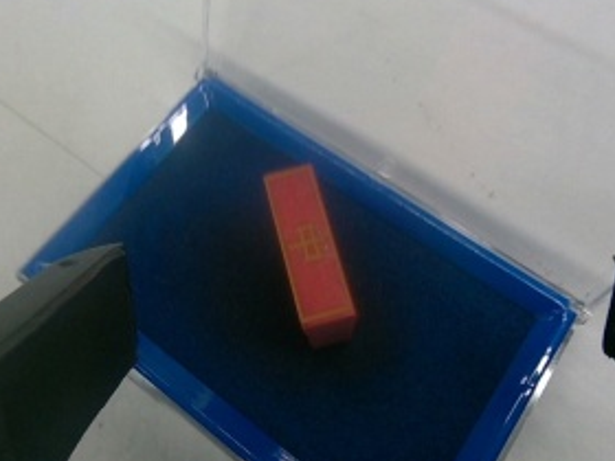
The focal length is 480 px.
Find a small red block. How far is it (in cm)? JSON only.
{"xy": [308, 253], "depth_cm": 9.2}
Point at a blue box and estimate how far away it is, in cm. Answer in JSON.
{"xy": [146, 187], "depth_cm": 14.4}
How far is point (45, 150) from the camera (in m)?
0.167
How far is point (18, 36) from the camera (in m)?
0.184
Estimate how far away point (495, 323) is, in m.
0.129
